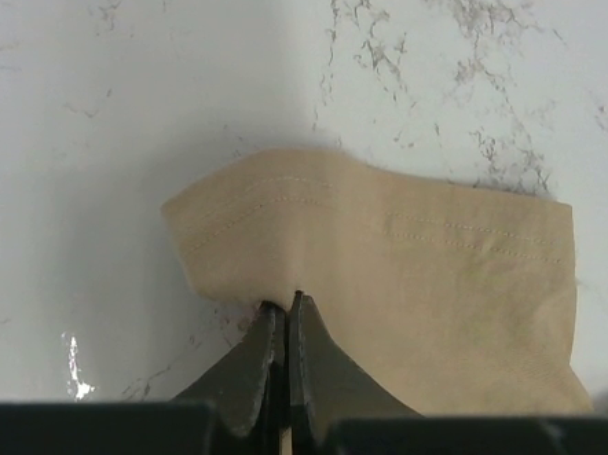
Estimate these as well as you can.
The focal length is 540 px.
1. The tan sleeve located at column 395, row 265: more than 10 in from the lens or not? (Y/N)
N.
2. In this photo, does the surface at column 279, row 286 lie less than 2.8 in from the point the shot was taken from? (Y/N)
N.
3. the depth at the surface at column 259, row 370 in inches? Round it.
Depth: 4 in.
